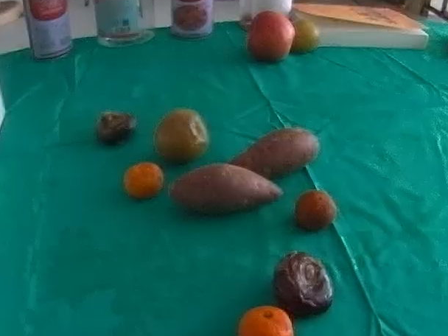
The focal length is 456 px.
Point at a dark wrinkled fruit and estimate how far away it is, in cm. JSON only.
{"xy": [302, 282], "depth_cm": 28.8}
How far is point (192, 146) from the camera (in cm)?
38.6
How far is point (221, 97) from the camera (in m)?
0.500
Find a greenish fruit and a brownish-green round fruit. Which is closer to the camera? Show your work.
Greenish fruit: at (304, 34), depth ≈ 57.9 cm
Brownish-green round fruit: at (180, 135), depth ≈ 38.1 cm
Depths: 38.1 < 57.9
Closer: brownish-green round fruit
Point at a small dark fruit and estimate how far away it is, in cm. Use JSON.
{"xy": [115, 126], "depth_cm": 41.3}
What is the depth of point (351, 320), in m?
0.295
